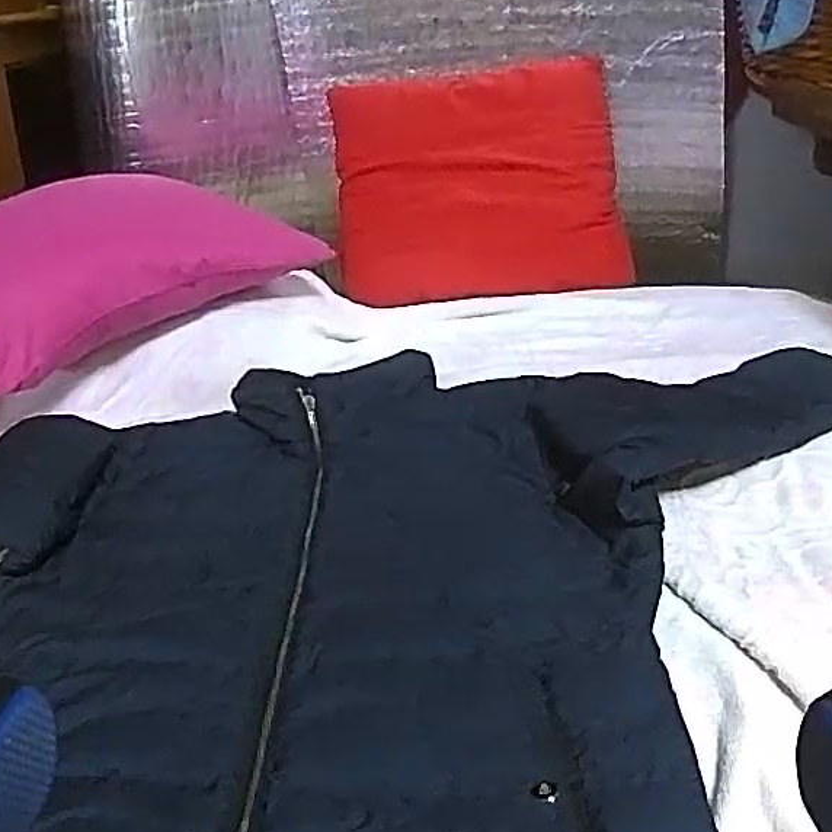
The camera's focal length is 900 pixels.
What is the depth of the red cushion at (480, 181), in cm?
127.7
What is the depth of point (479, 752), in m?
0.458
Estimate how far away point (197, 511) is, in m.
0.701
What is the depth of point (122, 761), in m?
0.461
